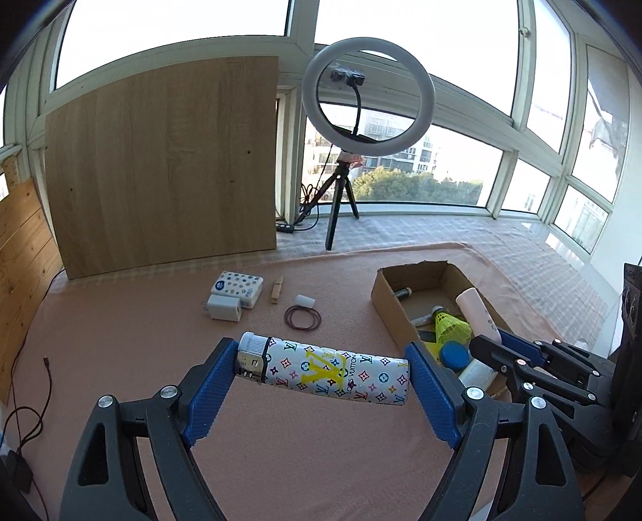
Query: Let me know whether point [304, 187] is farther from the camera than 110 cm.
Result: Nope
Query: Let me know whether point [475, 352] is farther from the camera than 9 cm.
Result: Yep
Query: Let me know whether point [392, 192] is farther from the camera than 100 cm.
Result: Nope
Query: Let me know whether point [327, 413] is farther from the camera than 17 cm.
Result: Yep
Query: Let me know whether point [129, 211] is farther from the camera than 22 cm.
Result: Yep
